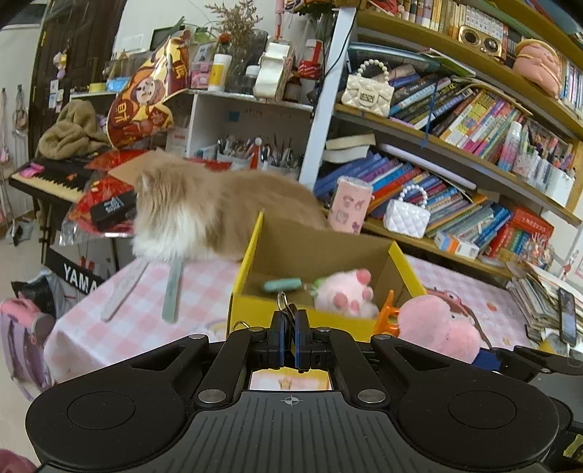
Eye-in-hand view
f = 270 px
In camera coordinates, point x=449, y=365 has a depth of 67 mm.
In terms of distance to the camera, between point x=114, y=79 and point x=217, y=456 the larger belongs to point x=114, y=79.
The estimated distance from point x=114, y=79 to point x=217, y=456 is 1284 mm.
The z-distance from the camera to point x=192, y=205 is 442 mm.
